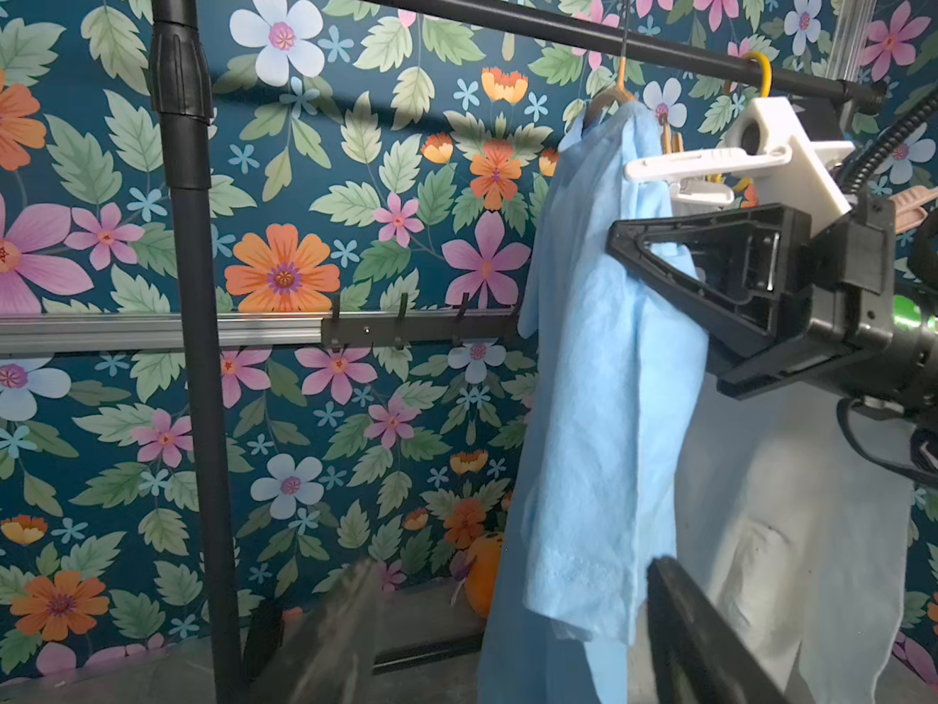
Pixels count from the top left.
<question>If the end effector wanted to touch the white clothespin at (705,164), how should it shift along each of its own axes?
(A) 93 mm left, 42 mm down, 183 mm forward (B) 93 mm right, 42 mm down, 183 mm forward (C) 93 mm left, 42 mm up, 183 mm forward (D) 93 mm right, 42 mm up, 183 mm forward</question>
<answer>D</answer>
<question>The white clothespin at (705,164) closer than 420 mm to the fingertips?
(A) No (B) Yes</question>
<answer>B</answer>
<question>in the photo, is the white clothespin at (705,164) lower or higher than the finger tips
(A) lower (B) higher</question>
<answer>B</answer>
